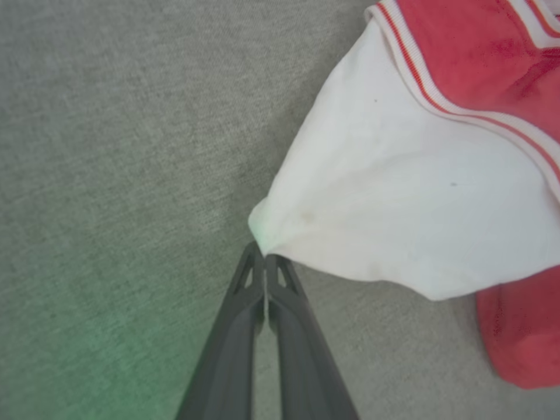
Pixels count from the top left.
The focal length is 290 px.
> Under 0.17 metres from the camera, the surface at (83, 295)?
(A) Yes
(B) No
(A)
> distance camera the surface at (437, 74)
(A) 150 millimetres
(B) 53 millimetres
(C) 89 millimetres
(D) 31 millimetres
(A)
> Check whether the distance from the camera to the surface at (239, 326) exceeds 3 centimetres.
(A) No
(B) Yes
(B)
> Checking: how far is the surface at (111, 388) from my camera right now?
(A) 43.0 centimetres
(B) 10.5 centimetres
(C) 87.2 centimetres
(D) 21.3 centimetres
(B)
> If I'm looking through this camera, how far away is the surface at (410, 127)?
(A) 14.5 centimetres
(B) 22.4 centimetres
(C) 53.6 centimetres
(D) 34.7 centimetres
(A)
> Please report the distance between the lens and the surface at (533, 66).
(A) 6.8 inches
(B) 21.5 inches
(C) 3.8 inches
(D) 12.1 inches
(A)
